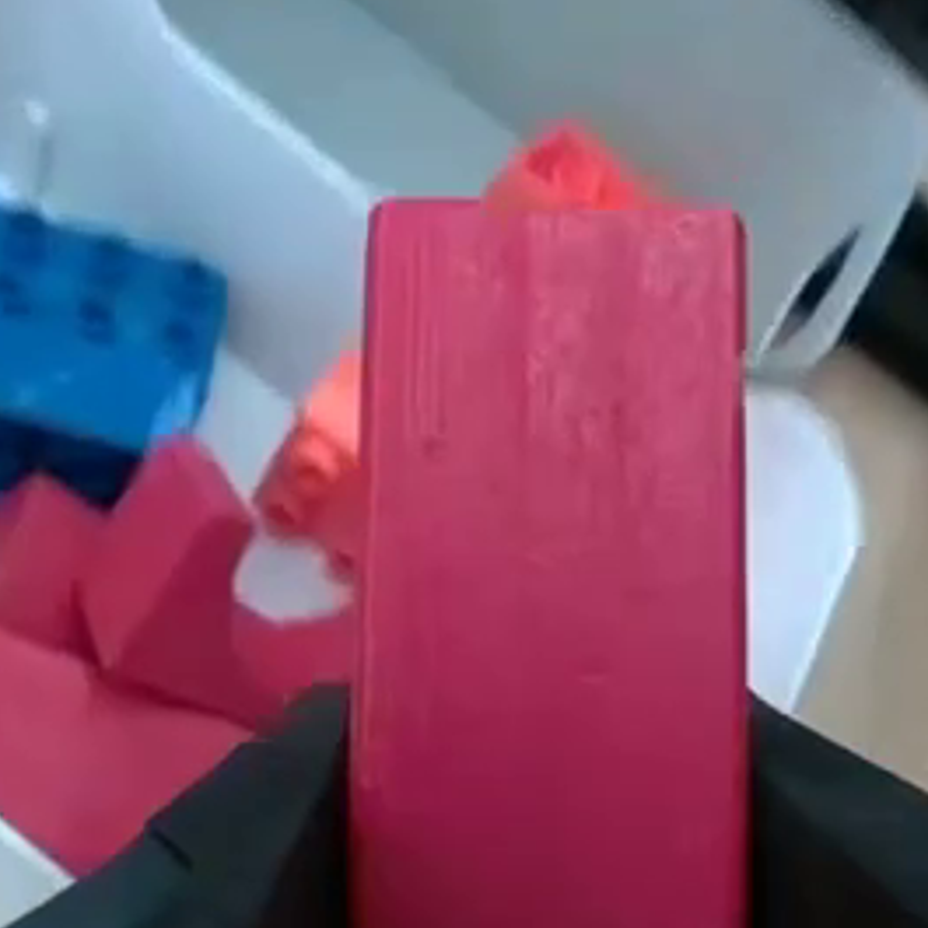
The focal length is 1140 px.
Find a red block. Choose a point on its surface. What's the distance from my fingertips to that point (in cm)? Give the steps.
Where the fingertips would meet: at (511, 741), depth ≈ 11.0 cm
Red block: at (551, 604), depth ≈ 8.1 cm
Ahead = object depth - fingertip depth = 8.1 - 11.0 = -2.9 cm
Right of the fingertips ≈ 0.0 cm
Down from the fingertips ≈ -1.5 cm
Total distance = √(ahead² + right² + down²) = √((-2.9)² + 0.0² + (-1.5)²) = 3.3 cm
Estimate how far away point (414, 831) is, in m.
0.080
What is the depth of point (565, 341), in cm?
8.3
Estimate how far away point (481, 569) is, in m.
0.082
